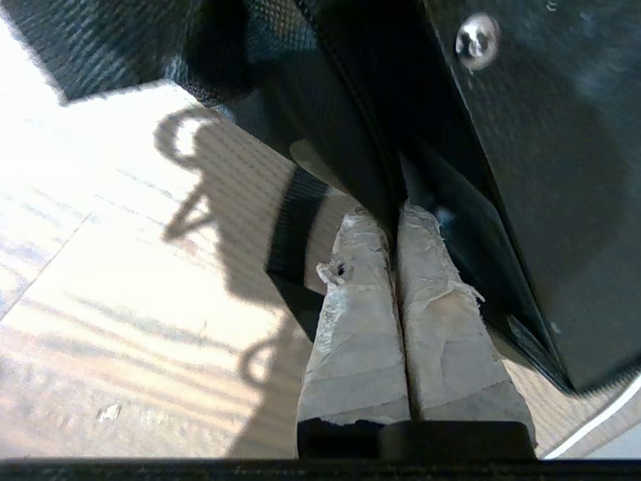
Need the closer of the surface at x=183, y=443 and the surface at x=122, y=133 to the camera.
surface at x=122, y=133
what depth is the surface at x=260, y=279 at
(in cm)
30.5
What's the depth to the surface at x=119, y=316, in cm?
30.4
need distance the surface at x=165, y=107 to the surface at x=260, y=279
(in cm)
12.8
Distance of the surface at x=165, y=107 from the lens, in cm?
23.5
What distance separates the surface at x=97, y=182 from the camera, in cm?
25.2
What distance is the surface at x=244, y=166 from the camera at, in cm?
25.9
